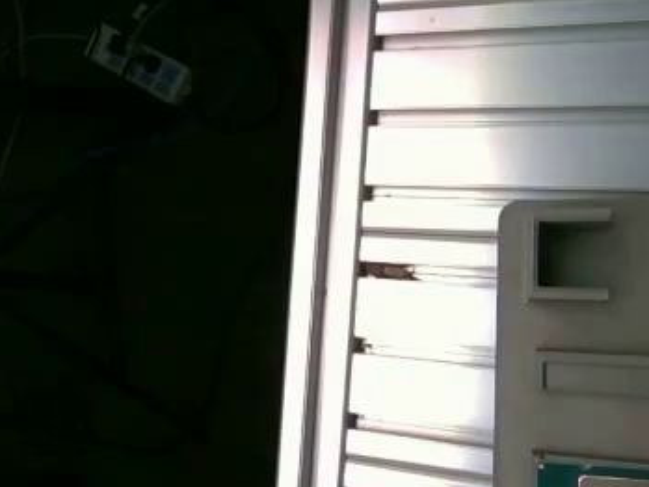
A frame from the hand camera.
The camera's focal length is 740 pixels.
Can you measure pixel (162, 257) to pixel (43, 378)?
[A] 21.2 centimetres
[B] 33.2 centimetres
[B]
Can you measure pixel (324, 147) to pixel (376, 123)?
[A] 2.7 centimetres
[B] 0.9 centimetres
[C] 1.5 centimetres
[A]
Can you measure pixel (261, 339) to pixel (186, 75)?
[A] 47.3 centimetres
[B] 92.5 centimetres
[A]
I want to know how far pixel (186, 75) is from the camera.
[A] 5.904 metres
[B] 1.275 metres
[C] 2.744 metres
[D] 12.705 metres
[B]
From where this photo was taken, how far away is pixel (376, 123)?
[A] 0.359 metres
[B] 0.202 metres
[A]
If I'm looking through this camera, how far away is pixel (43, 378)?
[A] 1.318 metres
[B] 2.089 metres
[A]
